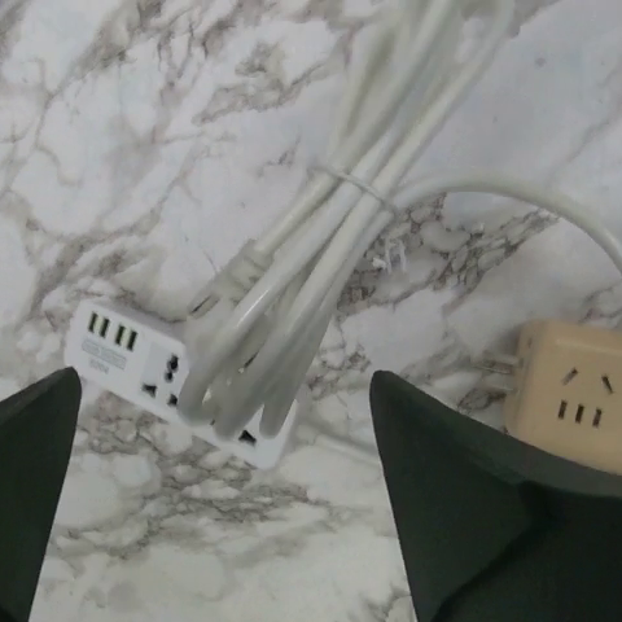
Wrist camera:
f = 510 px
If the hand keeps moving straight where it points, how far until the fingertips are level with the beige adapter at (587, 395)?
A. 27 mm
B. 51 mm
A
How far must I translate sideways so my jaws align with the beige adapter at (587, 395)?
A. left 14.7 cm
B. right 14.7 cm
B
